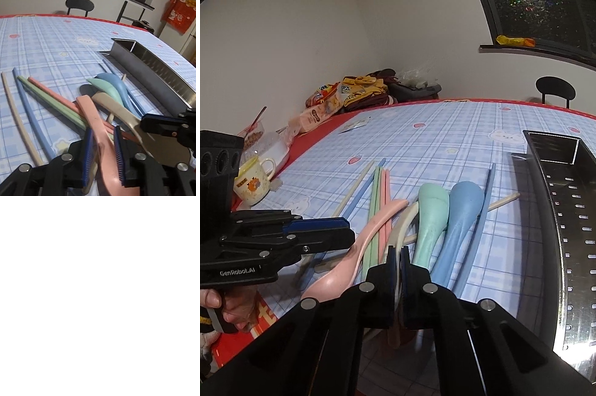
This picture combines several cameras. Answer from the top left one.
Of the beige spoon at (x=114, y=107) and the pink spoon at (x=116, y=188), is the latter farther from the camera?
no
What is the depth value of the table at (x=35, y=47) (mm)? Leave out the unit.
252
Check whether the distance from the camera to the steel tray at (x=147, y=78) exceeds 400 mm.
no
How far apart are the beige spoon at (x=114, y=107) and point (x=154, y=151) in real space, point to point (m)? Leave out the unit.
0.074
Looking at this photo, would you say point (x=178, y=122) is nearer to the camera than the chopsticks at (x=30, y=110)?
yes
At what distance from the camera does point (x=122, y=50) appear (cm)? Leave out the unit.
28.5
